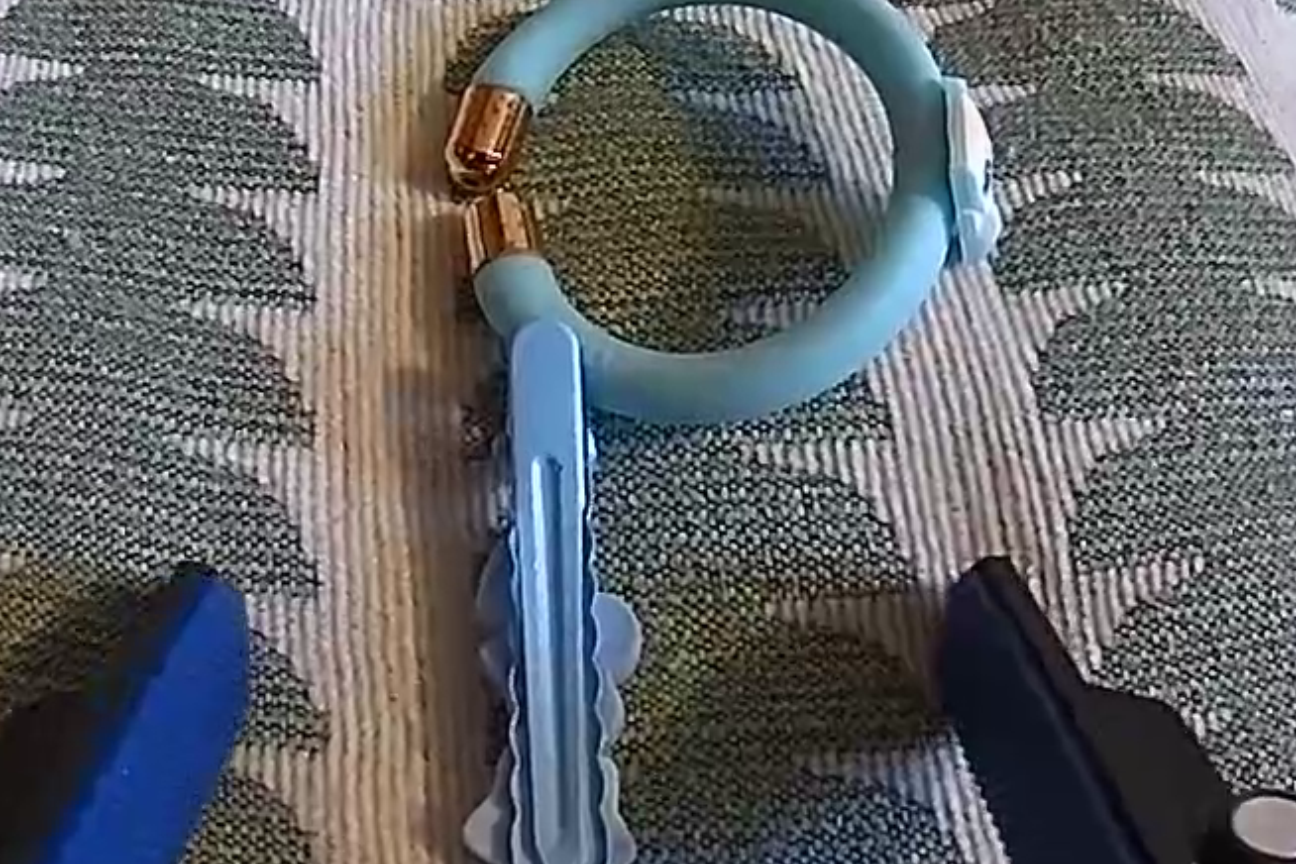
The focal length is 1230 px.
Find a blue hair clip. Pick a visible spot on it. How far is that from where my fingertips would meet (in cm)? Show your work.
Where the fingertips would meet: at (604, 608), depth ≈ 12.9 cm
Blue hair clip: at (553, 639), depth ≈ 11.2 cm
Ahead = object depth - fingertip depth = 11.2 - 12.9 = -1.7 cm
Right of the fingertips ≈ -0.5 cm
Down from the fingertips ≈ -0.2 cm
Straight-line distance = sqrt(ahead^2 + right^2 + down^2) = sqrt((-1.7)^2 + (-0.5)^2 + (-0.2)^2) = 1.8 cm
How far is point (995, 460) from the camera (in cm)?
12.5
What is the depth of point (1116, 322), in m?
0.133
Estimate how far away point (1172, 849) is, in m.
0.068
